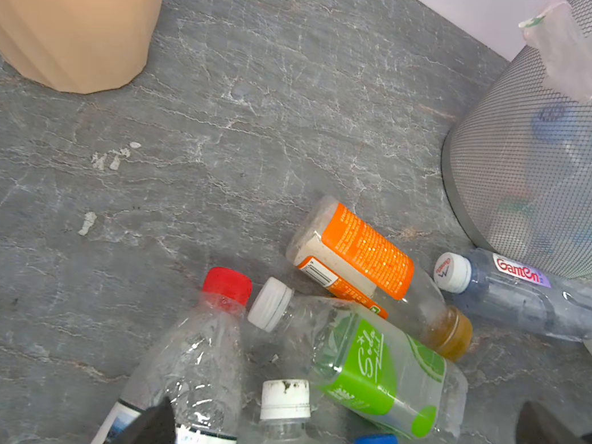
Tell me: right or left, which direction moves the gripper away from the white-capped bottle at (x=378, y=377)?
left
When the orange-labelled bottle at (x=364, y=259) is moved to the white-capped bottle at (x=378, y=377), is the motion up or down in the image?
down
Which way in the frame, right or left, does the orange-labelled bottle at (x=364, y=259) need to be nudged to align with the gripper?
left
